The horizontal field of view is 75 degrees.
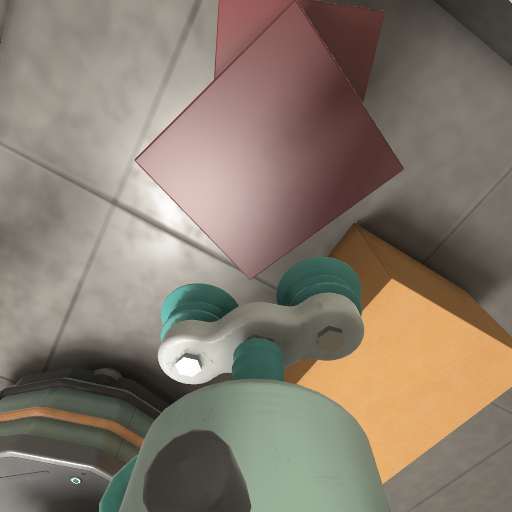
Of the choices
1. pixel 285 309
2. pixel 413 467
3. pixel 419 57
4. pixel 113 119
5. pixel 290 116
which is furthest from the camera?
pixel 413 467

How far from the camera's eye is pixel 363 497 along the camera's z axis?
0.169 feet

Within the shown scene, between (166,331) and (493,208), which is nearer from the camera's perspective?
(166,331)

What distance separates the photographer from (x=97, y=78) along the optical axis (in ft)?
1.81

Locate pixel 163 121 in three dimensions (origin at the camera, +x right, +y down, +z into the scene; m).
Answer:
(-0.161, -0.235, 0.578)

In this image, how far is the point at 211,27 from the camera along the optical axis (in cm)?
51.6

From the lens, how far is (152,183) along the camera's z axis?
0.63 m

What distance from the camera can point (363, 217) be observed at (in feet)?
2.12

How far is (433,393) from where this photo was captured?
0.55m

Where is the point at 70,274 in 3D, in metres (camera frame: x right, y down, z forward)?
(-0.403, 0.040, 0.719)

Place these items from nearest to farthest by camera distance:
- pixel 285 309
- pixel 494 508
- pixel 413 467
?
pixel 285 309 → pixel 413 467 → pixel 494 508

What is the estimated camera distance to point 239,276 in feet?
2.34

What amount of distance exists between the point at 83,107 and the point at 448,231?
715 mm

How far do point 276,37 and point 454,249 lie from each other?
0.59 m

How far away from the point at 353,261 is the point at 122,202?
449 millimetres

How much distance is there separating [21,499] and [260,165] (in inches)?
31.97

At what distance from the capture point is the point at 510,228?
65.1cm

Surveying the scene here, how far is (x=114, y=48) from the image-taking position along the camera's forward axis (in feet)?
1.74

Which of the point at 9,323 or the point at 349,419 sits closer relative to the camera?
the point at 349,419

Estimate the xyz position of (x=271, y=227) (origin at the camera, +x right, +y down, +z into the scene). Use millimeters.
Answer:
(15, -27, 319)

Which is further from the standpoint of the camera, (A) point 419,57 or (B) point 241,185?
(A) point 419,57

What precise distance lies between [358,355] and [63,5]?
70.5cm

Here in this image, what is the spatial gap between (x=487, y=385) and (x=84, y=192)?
0.79 m
